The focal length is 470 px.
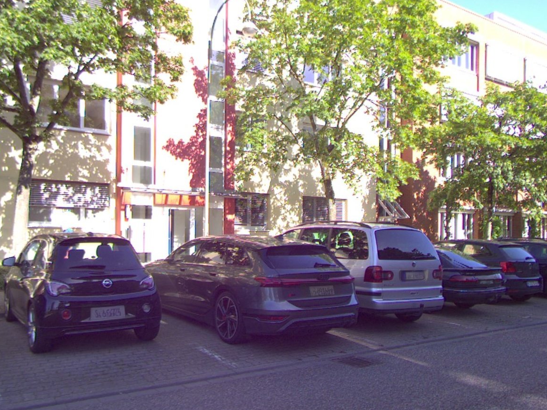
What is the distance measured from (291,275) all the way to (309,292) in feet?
1.16

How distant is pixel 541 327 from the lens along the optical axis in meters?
8.66

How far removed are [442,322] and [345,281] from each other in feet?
9.17

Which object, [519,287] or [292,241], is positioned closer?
[292,241]

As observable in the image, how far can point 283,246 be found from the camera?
256 inches

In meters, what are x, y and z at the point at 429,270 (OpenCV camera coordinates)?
(2.53, 1.04, 7.97)

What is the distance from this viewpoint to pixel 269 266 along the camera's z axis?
6133mm

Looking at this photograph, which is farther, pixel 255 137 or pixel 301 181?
pixel 301 181

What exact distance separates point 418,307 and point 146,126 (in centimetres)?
1284

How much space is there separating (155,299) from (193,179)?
12.6 meters

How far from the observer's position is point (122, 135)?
54.6ft

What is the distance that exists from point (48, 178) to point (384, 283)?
12551 mm

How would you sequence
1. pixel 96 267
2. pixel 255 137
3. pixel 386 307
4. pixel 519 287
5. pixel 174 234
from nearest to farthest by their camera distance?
pixel 96 267
pixel 386 307
pixel 519 287
pixel 255 137
pixel 174 234

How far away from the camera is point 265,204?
21374 millimetres

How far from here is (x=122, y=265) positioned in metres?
5.94

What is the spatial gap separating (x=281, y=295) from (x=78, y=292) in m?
2.57

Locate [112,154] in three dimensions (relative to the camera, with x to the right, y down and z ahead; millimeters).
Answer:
(-6022, -1830, 16920)

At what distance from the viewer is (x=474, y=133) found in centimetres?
2106

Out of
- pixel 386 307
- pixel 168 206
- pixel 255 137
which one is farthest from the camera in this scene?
pixel 168 206

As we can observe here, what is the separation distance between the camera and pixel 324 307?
6.27 m

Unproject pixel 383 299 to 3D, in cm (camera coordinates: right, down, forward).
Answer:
(171, 144, 753)

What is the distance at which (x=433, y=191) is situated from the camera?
23213 mm
